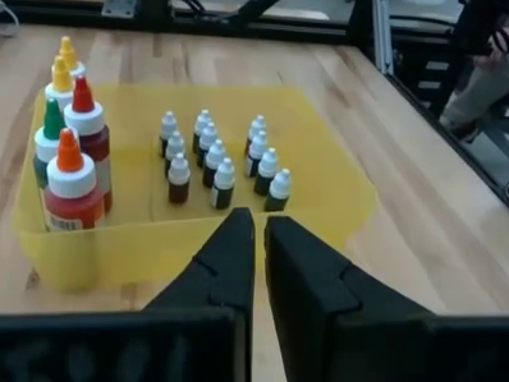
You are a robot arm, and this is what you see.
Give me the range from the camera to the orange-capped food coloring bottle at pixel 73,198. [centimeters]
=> about 25.2 cm
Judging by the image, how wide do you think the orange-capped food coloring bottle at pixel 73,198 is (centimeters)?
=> about 2.7 cm
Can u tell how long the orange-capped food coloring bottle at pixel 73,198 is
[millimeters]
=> about 63 mm
